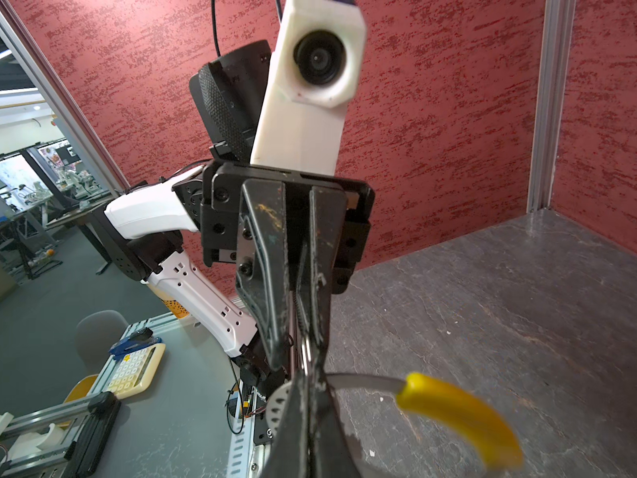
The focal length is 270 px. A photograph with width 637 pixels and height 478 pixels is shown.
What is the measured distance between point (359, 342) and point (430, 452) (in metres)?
0.211

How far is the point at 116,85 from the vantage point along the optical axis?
0.538m

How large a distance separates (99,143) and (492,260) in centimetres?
95.0

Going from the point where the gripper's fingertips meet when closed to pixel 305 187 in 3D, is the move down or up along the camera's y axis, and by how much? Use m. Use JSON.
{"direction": "up", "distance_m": 0.074}

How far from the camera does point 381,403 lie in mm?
482

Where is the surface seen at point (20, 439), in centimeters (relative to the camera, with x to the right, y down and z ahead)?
(-73.9, 46.5, 63.4)

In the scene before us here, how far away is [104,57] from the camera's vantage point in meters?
0.513

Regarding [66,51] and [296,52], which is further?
[66,51]

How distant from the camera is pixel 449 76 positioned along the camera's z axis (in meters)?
0.608

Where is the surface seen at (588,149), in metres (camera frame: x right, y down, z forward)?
(0.586, -0.184, 0.613)

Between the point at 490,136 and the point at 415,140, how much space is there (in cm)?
19.1

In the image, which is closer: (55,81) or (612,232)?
(55,81)

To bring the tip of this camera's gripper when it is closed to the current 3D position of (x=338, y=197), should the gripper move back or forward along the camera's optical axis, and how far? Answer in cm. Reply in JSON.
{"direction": "forward", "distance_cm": 4.6}

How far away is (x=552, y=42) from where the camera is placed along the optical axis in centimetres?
58.1

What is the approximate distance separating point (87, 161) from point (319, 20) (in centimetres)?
72.6

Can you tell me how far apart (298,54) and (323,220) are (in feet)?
0.215

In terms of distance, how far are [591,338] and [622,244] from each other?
0.905 feet

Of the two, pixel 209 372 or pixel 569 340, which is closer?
pixel 569 340

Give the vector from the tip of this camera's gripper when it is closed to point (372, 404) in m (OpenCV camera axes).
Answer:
(0.100, 0.224, 0.391)

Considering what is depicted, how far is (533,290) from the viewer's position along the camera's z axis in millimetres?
569

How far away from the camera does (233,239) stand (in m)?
0.159

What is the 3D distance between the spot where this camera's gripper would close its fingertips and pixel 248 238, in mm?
78

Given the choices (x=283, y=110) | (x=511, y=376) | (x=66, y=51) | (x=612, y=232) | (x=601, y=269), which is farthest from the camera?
(x=612, y=232)

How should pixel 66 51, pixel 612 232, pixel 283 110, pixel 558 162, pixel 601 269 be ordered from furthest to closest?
1. pixel 558 162
2. pixel 612 232
3. pixel 601 269
4. pixel 66 51
5. pixel 283 110

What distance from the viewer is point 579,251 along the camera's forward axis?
0.612 m

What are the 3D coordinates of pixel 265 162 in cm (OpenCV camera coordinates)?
(-3.0, -4.0, 14.8)

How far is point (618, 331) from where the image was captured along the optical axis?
1.543 feet
